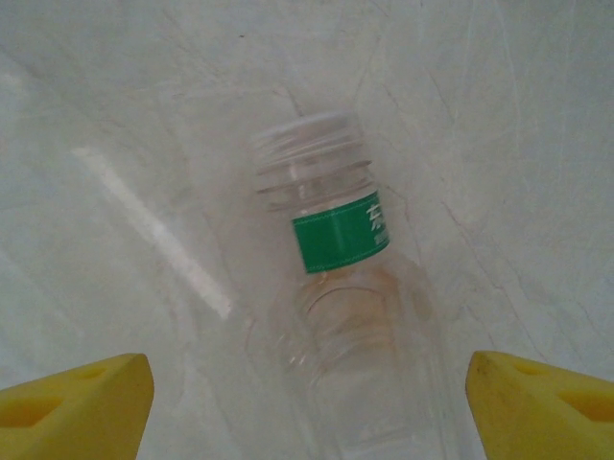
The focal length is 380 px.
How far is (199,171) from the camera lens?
157 mm

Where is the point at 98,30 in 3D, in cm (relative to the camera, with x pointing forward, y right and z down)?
(14.4, -7.9, -7.8)

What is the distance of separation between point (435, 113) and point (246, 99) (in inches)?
2.99

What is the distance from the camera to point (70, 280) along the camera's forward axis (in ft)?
0.559

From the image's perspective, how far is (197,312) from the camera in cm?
17.4

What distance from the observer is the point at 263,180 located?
4.87 inches

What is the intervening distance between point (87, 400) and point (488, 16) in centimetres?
17.4

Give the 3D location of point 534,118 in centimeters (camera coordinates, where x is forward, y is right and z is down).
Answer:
(15.1, 9.4, -4.6)

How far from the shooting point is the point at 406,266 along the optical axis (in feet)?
0.550

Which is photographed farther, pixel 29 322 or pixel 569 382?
pixel 29 322

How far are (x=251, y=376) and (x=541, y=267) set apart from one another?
14.3 centimetres

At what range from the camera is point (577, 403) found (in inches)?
2.72

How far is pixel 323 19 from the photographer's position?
0.143 m

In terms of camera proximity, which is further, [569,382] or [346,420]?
[346,420]

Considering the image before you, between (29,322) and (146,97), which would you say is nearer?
(146,97)

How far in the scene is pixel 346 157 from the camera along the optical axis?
11.8 cm

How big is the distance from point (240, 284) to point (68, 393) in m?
0.102

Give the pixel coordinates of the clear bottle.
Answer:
(331, 240)
